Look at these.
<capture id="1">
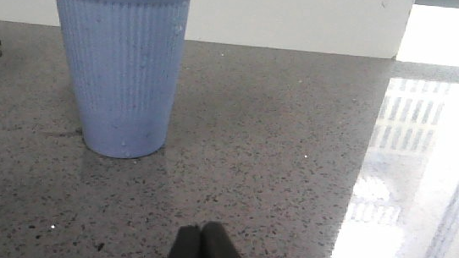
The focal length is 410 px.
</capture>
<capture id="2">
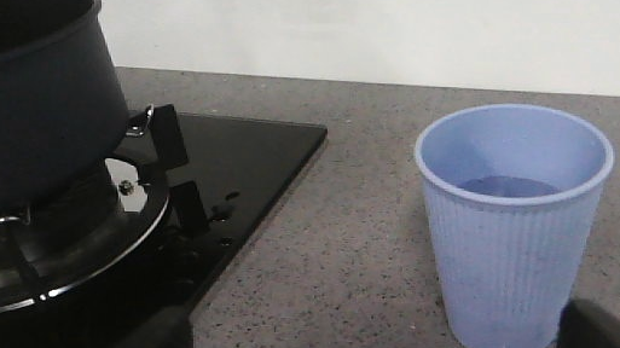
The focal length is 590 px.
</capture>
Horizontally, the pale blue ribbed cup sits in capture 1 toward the left.
